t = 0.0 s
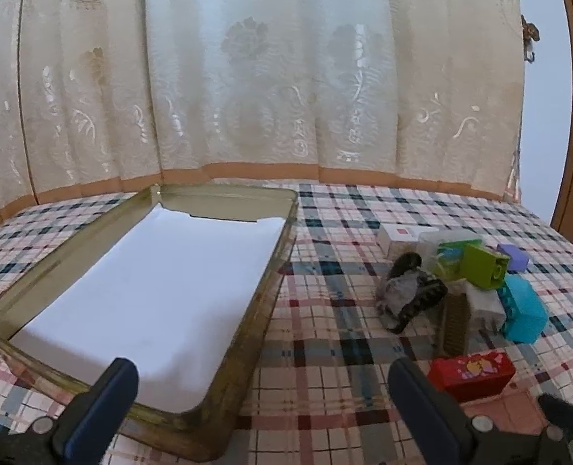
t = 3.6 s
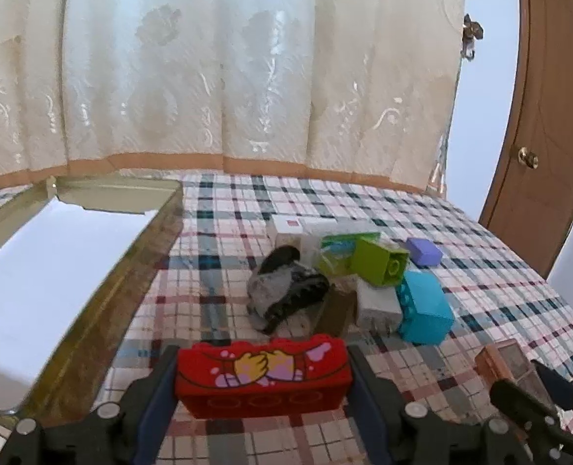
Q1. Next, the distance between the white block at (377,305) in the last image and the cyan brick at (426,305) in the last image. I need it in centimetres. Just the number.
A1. 4.2

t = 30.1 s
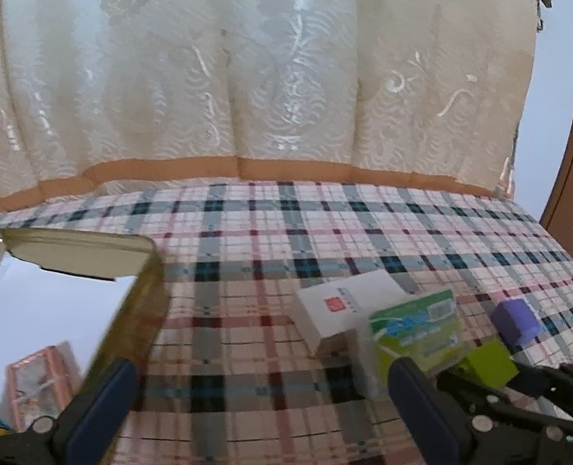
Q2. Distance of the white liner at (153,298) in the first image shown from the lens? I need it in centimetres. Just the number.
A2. 23.4

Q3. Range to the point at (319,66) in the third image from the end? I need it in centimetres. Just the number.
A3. 45.4

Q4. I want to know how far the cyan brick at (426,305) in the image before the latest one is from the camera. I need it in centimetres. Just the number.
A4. 22.1

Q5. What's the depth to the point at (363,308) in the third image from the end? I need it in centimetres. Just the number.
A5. 24.2

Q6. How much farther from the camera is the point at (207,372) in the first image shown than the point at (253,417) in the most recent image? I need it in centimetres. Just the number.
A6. 3.0

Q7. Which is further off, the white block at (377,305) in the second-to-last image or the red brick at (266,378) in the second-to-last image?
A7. white block

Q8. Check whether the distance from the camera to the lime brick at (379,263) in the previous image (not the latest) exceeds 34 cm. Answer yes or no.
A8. No

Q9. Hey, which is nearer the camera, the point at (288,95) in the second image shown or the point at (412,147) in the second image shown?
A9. point at (288,95) in the second image shown

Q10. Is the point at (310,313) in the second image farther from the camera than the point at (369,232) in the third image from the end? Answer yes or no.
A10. No

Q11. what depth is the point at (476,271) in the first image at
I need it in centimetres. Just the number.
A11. 23.8

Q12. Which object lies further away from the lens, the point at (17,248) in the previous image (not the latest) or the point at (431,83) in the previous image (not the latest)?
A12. point at (431,83) in the previous image (not the latest)

